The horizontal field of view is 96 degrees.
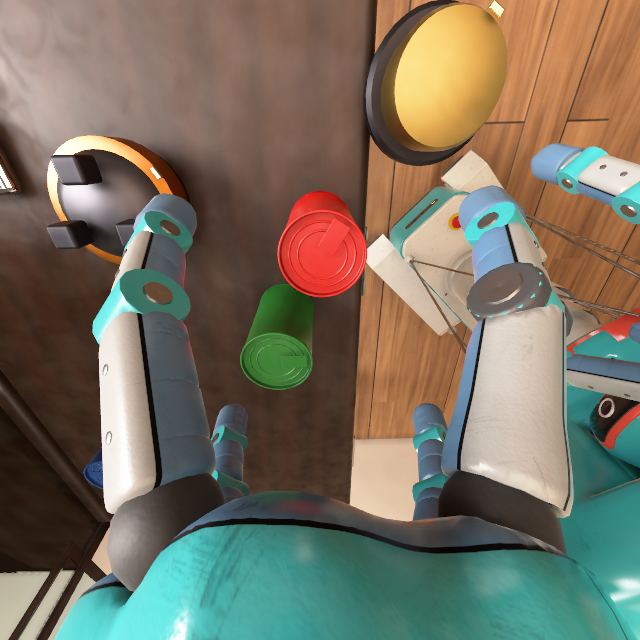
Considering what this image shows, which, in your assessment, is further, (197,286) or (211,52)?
(197,286)

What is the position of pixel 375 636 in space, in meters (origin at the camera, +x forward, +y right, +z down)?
(0.024, 0.005, 0.026)

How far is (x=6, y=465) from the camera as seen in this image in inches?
17.06

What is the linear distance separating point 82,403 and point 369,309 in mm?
976

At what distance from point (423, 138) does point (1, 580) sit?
2.593 feet

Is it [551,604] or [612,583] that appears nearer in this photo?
[551,604]

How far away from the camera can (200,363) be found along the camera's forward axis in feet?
1.33

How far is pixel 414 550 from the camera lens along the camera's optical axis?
0.106 feet

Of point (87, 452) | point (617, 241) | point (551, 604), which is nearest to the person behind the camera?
point (551, 604)

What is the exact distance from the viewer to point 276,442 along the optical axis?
49.6 centimetres

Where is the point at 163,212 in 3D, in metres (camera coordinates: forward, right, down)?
(0.083, -0.045, -0.031)

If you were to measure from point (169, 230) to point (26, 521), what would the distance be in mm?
674

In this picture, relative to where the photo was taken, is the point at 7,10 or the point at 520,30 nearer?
the point at 7,10

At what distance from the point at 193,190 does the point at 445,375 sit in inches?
55.19

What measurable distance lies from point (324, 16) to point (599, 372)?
1.013 ft

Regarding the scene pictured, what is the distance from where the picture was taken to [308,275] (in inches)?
8.89

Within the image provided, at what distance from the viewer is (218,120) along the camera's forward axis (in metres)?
0.26

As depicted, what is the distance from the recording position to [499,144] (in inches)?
35.78

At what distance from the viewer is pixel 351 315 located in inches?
14.48

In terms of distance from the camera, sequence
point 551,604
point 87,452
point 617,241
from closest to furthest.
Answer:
1. point 551,604
2. point 87,452
3. point 617,241

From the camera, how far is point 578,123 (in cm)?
88.3

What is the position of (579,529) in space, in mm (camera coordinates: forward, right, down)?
(286, 260, 210)

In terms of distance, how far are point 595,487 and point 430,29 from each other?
458 mm
